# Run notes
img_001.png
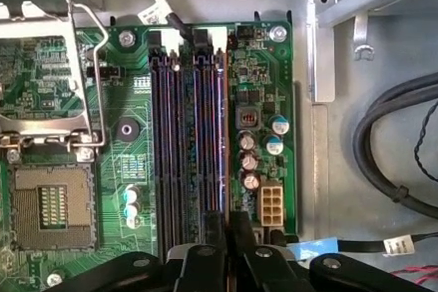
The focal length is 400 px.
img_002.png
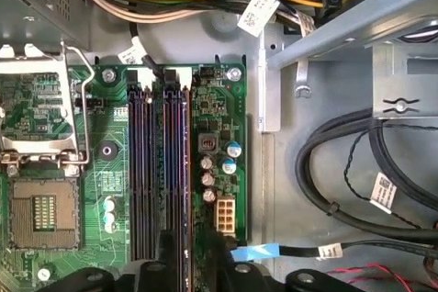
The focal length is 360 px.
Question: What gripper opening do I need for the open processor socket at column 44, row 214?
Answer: 41 millimetres.

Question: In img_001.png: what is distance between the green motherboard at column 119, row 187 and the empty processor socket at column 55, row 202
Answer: 32 millimetres.

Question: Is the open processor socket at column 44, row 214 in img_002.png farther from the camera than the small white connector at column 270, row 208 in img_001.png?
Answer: Yes.

